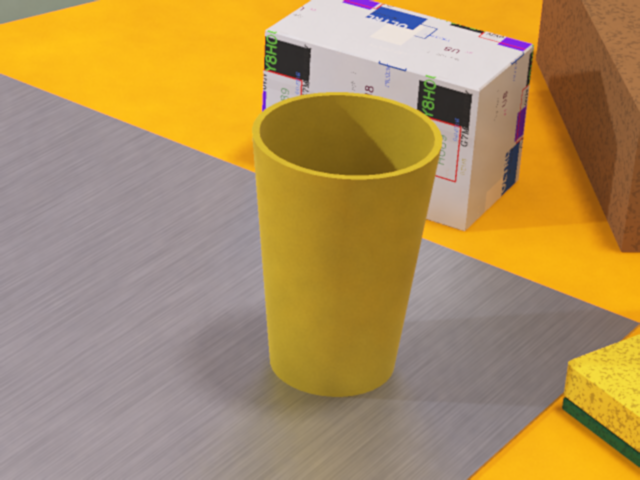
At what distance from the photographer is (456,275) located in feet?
2.965

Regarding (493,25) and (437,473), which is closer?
(437,473)

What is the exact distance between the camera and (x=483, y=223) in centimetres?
95.1

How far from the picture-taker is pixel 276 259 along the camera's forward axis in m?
0.787

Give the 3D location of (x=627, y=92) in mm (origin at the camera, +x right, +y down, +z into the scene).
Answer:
(145, -70, 920)

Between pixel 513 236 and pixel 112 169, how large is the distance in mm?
203

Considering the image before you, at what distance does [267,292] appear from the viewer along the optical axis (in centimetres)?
80.7

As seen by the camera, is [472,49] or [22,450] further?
[472,49]

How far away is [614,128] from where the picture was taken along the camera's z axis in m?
0.944

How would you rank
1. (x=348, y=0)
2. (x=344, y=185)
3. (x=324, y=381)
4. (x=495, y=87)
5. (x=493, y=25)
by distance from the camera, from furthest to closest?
(x=493, y=25) > (x=348, y=0) > (x=495, y=87) > (x=324, y=381) > (x=344, y=185)

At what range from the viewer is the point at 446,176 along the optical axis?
0.934 meters

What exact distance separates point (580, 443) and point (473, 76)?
20.2 cm

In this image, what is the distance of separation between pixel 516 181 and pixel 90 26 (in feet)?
0.939

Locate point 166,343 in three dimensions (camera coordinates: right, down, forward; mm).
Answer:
(-66, 45, 842)

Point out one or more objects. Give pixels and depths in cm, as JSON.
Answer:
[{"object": "cup", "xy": [340, 233], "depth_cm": 76.4}]

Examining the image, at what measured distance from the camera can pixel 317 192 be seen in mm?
755

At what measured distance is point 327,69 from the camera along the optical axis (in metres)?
0.942

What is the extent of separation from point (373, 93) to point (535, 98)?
16.9 centimetres
